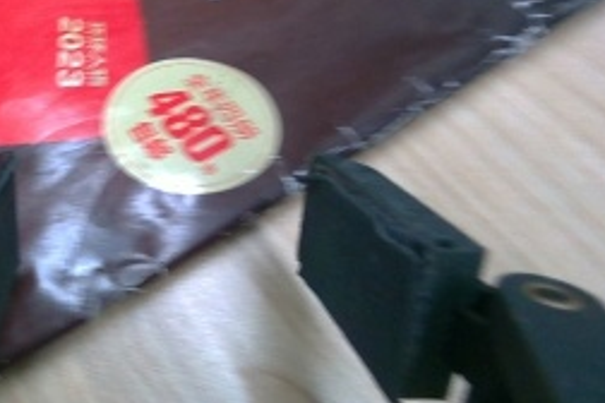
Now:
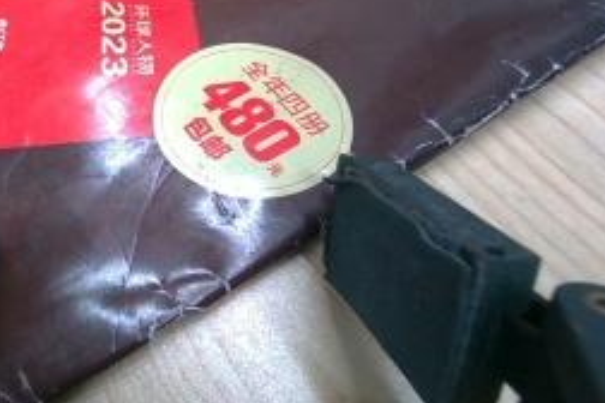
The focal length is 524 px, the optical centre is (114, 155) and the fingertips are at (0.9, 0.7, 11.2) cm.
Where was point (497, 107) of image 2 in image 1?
[405, 118]
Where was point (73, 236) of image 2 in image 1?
[26, 225]
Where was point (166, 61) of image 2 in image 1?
[118, 73]
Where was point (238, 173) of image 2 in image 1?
[176, 172]
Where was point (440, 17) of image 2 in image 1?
[360, 38]
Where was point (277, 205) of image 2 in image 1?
[209, 200]
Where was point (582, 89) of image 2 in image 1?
[477, 103]
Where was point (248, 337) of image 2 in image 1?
[180, 316]
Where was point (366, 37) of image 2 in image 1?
[296, 53]
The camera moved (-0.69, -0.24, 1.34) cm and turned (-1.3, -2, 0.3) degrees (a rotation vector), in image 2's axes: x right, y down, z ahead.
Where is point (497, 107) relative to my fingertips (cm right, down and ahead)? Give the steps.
In image 1: (405, 118)
Lens distortion: small
With the camera's turn undone = (405, 118) rotated by (1.3, 2, -0.3) degrees = (430, 104)
Shift in x = 430 - 497 = -67 px
Pixels from centre = 430 - 114 = 316 px
Depth = (focal length * move right - pixels from centre * move ahead) / shift = (524 * (-0.69) - 316 * 1.34) / (-67) = (-361.56 - 423.44) / (-67) = -785 / (-67) = 11.7 cm
Right of the camera: about 8.7 cm
Down from the camera: about -1.1 cm
From the fingertips = (right, down, depth) - fingertips = (8.7, -1.1, 11.7) - (0.9, 0.7, 11.2) = (7.8, -1.8, 0.5) cm
Would the fingertips close on that exact spot? no
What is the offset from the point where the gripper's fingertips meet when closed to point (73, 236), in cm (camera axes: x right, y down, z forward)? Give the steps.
In image 1: (26, 225)
Lens distortion: small
With the camera's turn undone = (26, 225) rotated by (1.3, 2, -0.3) degrees = (45, 213)
Shift in x = 45 - 73 = -28 px
Pixels from centre = 45 - 114 = -69 px
Depth = (focal length * move right - pixels from centre * move ahead) / shift = (524 * (-0.69) - (-69) * 1.34) / (-28) = (-361.56 - (-92.46)) / (-28) = -269.1 / (-28) = 9.6 cm
Right of the camera = (x - centre x) * depth / focal length = (73 - 114) * 9.6 / 524 = -0.8 cm
Down from the camera = (y - centre y) * depth / focal length = (236 - 155) * 9.6 / 524 = 1.5 cm
From the fingertips = (right, down, depth) - fingertips = (-0.8, 1.5, 9.6) - (0.9, 0.7, 11.2) = (-1.7, 0.8, -1.6) cm
Would the fingertips close on that exact spot? yes
